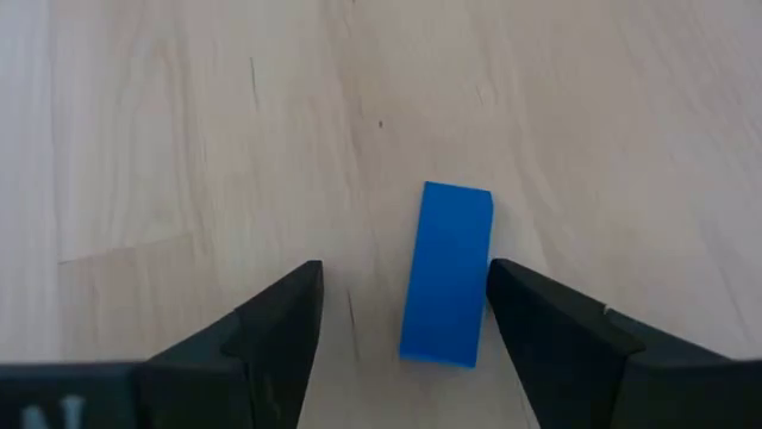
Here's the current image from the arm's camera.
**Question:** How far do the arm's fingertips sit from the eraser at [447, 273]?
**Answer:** It's 11 mm.

